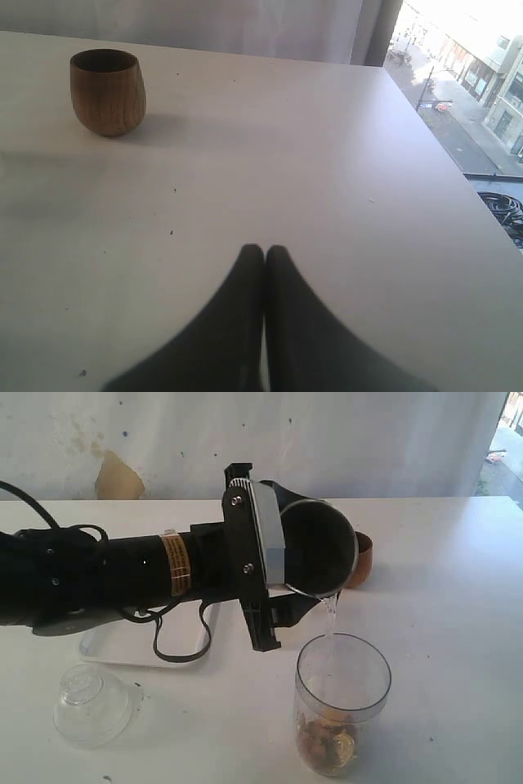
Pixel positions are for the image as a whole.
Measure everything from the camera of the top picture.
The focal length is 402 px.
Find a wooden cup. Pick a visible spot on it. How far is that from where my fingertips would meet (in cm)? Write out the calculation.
Where the fingertips would meet: pixel (265, 291), depth ≈ 12.0 cm
Wooden cup: pixel (107, 92), depth ≈ 41.1 cm
Forward = object depth - fingertip depth = 41.1 - 12.0 = 29.1 cm
Right of the fingertips ≈ -15.7 cm
Down from the fingertips ≈ -12.1 cm
Total distance = √(forward² + right² + down²) = √(29.1² + (-15.7)² + (-12.1)²) = 35.2 cm
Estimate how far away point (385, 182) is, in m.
0.445
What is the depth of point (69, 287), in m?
0.294
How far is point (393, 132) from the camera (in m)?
0.542
